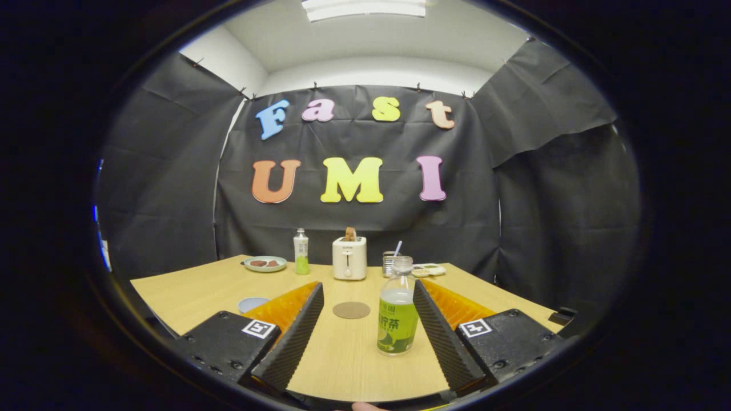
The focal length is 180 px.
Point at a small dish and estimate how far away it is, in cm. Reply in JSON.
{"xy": [267, 258], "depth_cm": 78.6}
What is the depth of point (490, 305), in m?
0.328
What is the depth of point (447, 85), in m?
1.053
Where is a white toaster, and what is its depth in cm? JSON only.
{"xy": [349, 250], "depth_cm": 64.6}
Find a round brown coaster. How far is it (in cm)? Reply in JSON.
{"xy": [351, 310], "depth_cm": 38.8}
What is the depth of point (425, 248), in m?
0.940
